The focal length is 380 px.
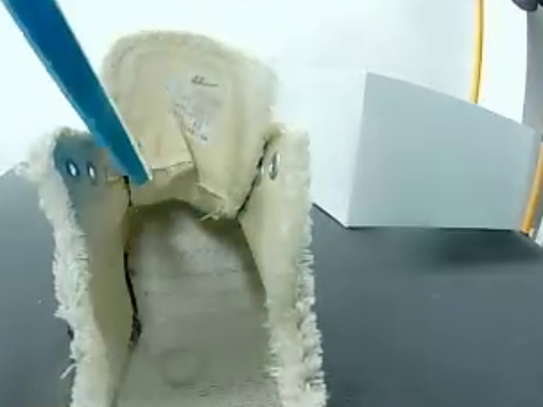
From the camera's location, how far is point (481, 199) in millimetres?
404

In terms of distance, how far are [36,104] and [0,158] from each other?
271mm

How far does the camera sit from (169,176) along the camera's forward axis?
0.186 meters

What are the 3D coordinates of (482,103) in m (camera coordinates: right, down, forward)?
(0.808, -0.417, 1.239)

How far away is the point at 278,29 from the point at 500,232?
1184mm

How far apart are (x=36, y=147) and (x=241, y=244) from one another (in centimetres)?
11.1

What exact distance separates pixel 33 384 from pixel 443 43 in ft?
4.926

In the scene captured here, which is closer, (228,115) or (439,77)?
(228,115)

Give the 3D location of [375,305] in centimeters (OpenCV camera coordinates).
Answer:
(6.6, 6.0, 22.2)

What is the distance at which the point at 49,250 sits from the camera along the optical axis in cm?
23.9

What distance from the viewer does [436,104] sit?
33.4 cm

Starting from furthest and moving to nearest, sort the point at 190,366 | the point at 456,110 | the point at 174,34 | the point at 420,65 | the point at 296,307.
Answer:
the point at 420,65, the point at 456,110, the point at 174,34, the point at 190,366, the point at 296,307

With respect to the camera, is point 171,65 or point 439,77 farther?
point 439,77

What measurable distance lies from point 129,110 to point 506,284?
12.41 inches

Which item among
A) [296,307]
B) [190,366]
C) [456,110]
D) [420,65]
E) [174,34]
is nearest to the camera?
[296,307]

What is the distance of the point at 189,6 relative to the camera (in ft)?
4.205

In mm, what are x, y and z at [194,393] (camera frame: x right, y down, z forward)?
(-27, 68, 122)

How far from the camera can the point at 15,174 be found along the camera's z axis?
0.457m

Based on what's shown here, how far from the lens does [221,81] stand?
0.542 ft

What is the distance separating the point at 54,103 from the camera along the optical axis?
124.1 centimetres

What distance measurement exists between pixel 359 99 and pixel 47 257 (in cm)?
27.7

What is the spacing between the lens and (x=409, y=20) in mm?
1212
